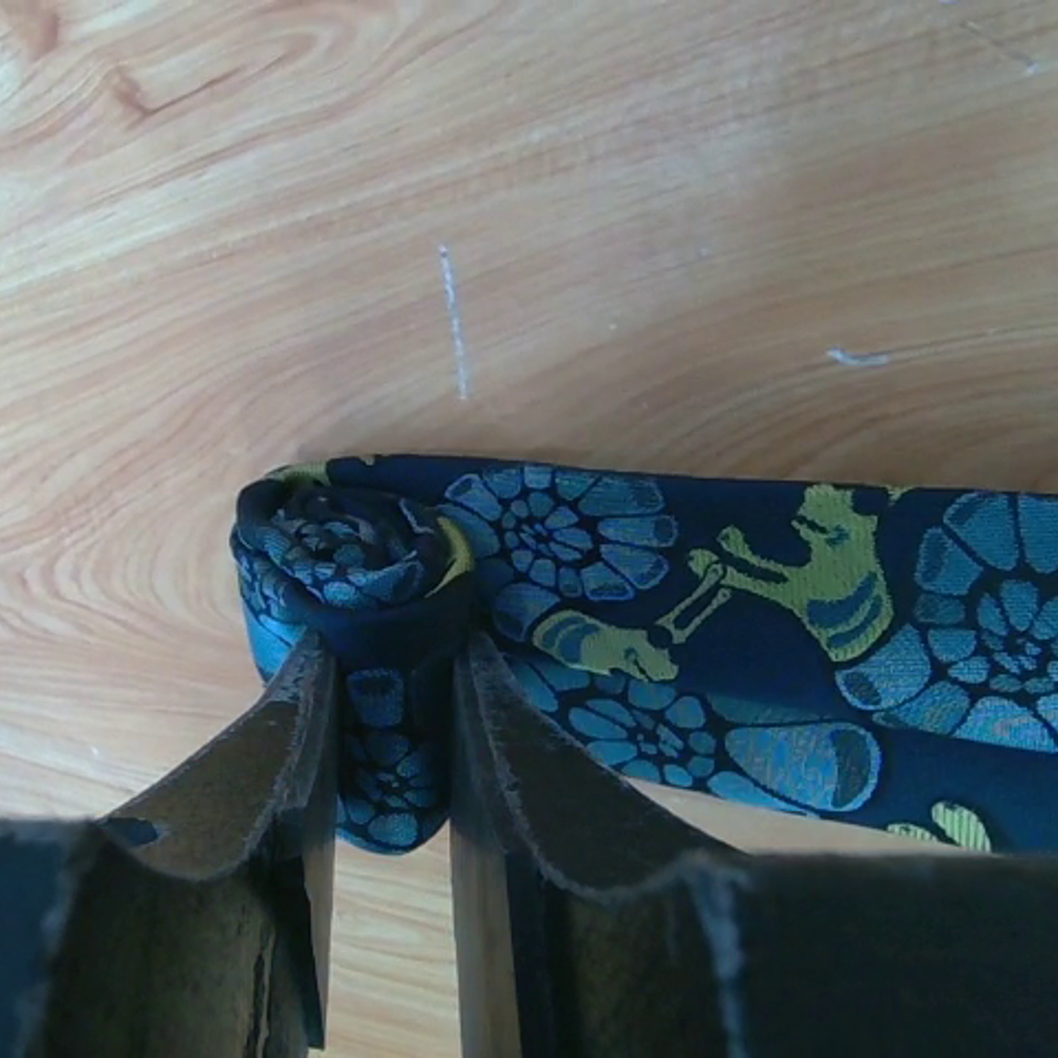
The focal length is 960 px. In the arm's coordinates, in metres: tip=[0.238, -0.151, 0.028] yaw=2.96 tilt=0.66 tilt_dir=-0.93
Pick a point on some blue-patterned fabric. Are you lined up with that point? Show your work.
Blue-patterned fabric: pixel (1006, 666)
Going straight down, the gripper lands at: (457, 595)
Error right in the image ≈ 0.079 m
Error up in the image ≈ 0.020 m (measured in the arm's xy plane; from this camera angle, the point appears below the landing spot)
Image right, in the arm's axes = (cos(yaw), sin(yaw)) = (cos(2.96), sin(2.96)) = (-0.984, 0.181)
Image up, in the arm's axes = (-sin(yaw), cos(yaw)) = (-0.181, -0.984)
Move = error right × image right + error up × image up = 0.079 × (-0.984, 0.181) + 0.020 × (-0.181, -0.984) = (-0.081, -0.005) m
Goal = tip + move = (0.238, -0.151) + (-0.081, -0.005) = (0.157, -0.156) m
Length of the move = √((-0.081)² + (-0.005)²) = 0.081 m
Lined up (within 0.02 m)? 0.081 ≥ 0.02, so no
